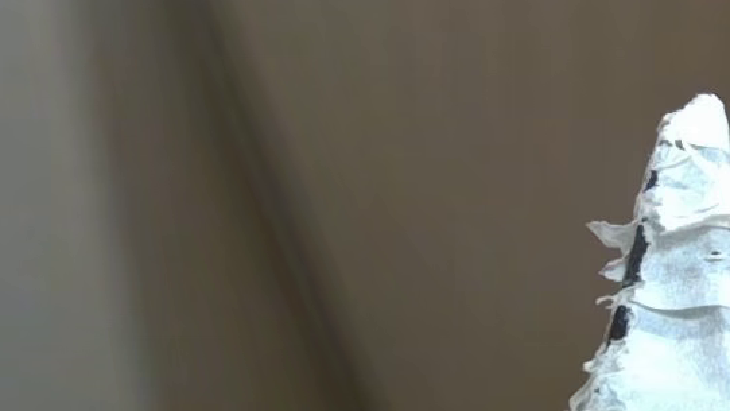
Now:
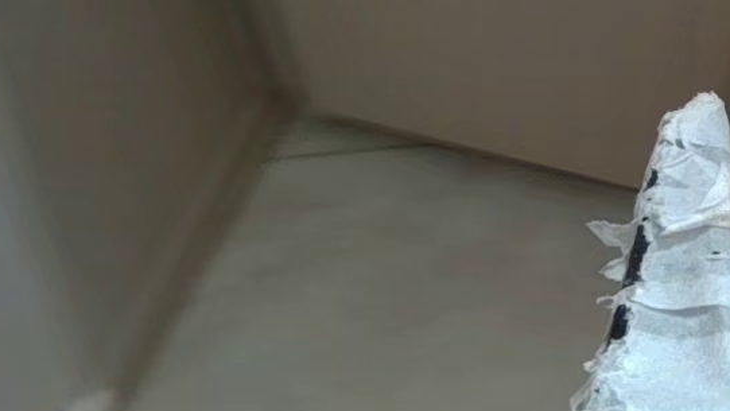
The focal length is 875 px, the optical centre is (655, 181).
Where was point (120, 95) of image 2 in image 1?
out of view
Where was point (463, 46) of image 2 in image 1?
[518, 408]
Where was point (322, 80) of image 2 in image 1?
out of view
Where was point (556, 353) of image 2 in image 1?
out of view
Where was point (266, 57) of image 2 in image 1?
[366, 395]
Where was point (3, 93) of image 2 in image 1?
out of view
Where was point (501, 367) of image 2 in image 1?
out of view
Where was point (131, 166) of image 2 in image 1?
out of view
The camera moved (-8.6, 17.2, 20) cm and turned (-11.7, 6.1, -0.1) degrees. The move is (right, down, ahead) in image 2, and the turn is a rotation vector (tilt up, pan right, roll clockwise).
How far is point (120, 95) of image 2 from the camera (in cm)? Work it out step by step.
In image 1: out of view, so can't triangulate
Estimated depth: about 66.3 cm
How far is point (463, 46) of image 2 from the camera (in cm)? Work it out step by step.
In image 1: (518, 408)
Lens distortion: small
Corrected for the turn = (518, 408) rotated by (11.7, -6.1, 0.1) degrees = (426, 227)
Disparity in y = 227 - 46 = 181 px
Pixels from centre = 227 - 181 = 46 px
Depth = (focal length * move down - pixels from centre * move ahead) / disparity = (875 * 17.2 - 46 * 20) / 181 = (15050 - 920) / 181 = 14130 / 181 = 78.1 cm
